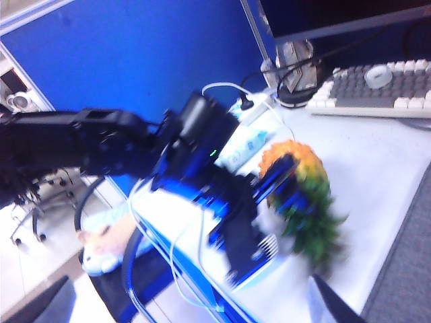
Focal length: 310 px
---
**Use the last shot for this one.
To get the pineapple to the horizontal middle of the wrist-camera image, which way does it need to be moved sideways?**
left

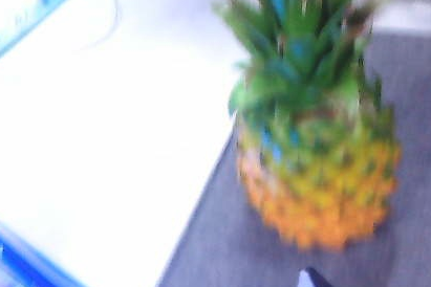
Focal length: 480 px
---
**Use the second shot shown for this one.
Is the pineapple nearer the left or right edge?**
right

